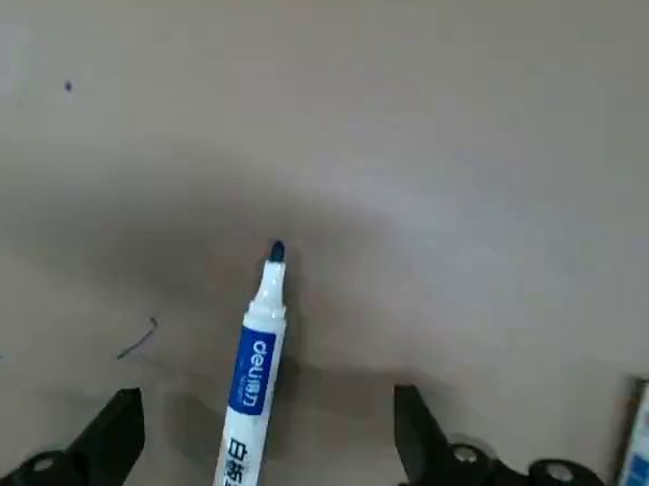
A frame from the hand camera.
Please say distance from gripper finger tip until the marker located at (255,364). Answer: 2.0 cm.
